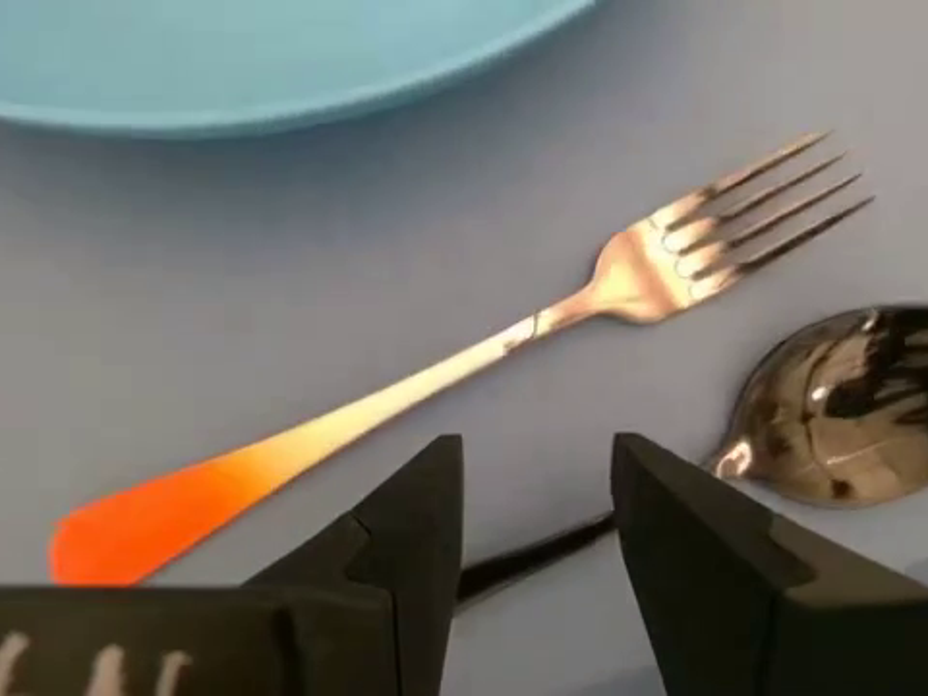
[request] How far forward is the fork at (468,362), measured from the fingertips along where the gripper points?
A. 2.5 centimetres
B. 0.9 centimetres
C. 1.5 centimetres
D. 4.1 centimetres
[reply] A. 2.5 centimetres
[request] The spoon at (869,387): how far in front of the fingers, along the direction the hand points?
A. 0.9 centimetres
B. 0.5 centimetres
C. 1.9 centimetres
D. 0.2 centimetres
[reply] C. 1.9 centimetres
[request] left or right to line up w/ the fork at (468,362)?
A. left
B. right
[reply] A. left
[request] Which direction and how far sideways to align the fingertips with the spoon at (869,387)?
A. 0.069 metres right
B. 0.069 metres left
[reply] A. 0.069 metres right
